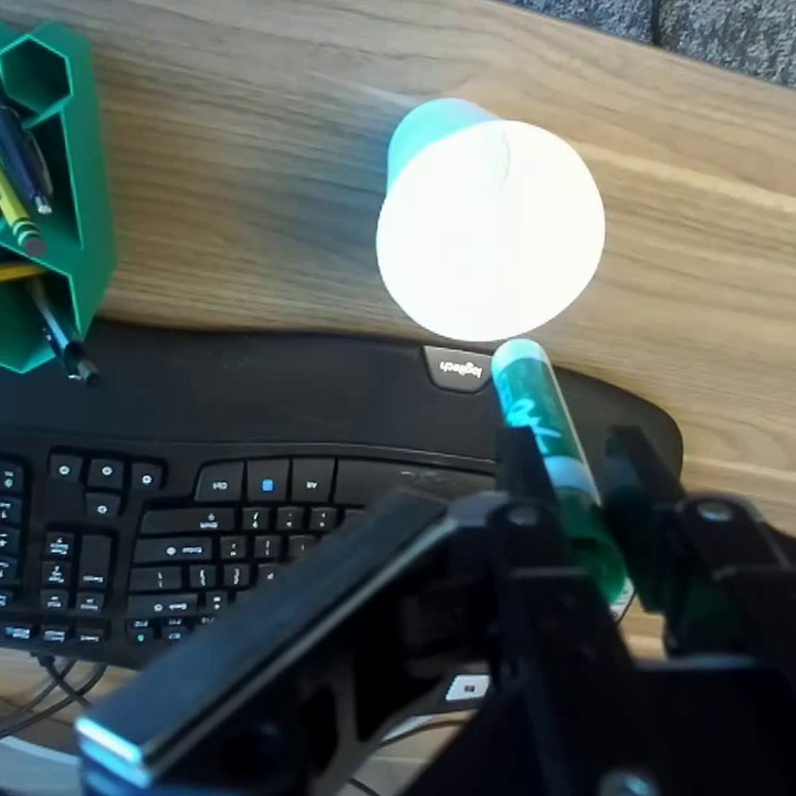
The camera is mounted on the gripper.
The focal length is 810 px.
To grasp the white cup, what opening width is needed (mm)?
88
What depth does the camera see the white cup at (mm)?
306
